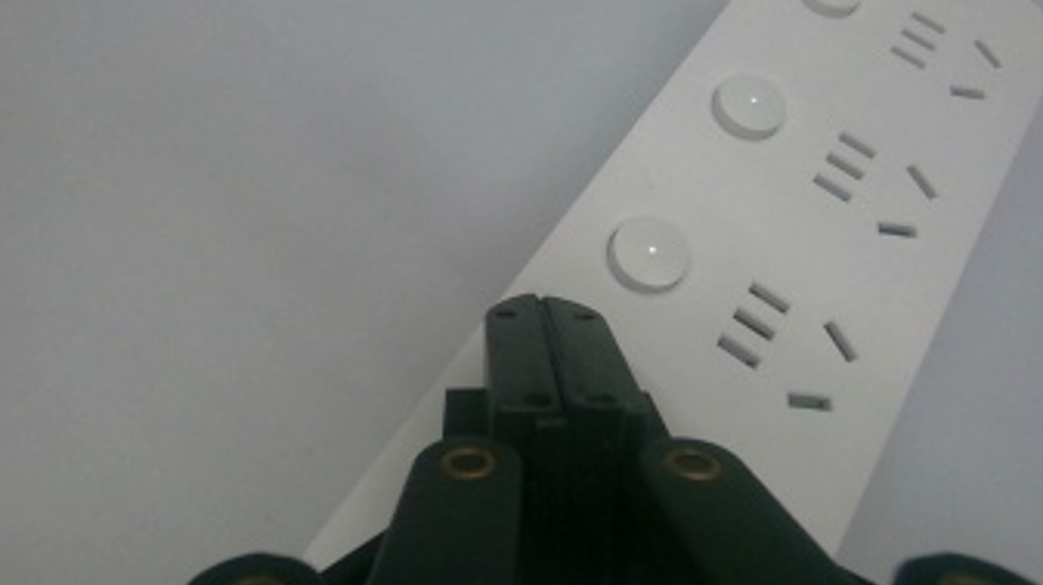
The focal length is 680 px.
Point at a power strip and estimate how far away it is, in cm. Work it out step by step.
Location: (762, 239)
Endpoints: (671, 77), (951, 293)
Size in pixels = √((951 - 671)² + (293 - 77)²) = 354 px
Physical size ≈ 7.0 cm
Distance from the camera = focal length × physical size / size in pixels = 680 × 7.0 / 354 = 13.4 cm
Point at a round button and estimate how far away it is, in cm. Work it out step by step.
Location: (648, 242)
Endpoints: (611, 253), (688, 253)
Size in pixels = 688 - 611 = 77 px
Physical size ≈ 1.5 cm
Distance from the camera = focal length × physical size / size in pixels = 680 × 1.5 / 77 = 13.2 cm
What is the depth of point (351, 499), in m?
0.088
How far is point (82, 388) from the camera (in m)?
0.139
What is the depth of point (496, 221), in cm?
16.2
